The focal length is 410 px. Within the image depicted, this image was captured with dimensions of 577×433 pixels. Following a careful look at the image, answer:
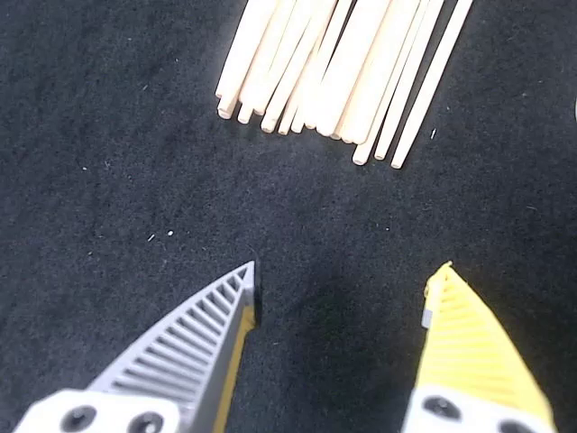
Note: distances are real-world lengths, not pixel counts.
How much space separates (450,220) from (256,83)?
9.4 cm

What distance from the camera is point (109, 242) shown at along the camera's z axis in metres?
0.165

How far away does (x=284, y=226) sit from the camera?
158mm

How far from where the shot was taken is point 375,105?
0.163 metres

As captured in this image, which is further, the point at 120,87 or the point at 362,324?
the point at 120,87

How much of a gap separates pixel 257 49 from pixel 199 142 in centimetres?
4.7

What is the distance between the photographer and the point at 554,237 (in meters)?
0.146

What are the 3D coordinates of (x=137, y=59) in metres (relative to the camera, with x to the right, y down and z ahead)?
(-0.065, -0.069, 0.190)

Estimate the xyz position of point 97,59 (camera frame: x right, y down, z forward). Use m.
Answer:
(-0.085, -0.070, 0.193)

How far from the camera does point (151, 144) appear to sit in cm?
17.6

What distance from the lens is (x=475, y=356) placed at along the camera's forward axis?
0.097m

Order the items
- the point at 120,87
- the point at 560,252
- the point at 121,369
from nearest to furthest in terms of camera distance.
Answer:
the point at 121,369, the point at 560,252, the point at 120,87

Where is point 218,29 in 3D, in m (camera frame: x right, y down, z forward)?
(-0.028, -0.083, 0.189)

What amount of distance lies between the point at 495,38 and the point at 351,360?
143mm

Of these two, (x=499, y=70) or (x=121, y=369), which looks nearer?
(x=121, y=369)

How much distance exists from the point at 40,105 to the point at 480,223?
0.194 metres

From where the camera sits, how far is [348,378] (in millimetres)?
141

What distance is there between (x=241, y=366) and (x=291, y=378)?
0.018m

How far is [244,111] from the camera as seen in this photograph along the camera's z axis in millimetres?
170

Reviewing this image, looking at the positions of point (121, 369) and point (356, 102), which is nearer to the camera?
point (121, 369)

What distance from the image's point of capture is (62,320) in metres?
0.158

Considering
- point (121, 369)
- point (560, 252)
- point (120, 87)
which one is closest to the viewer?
point (121, 369)

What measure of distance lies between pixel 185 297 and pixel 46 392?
61mm
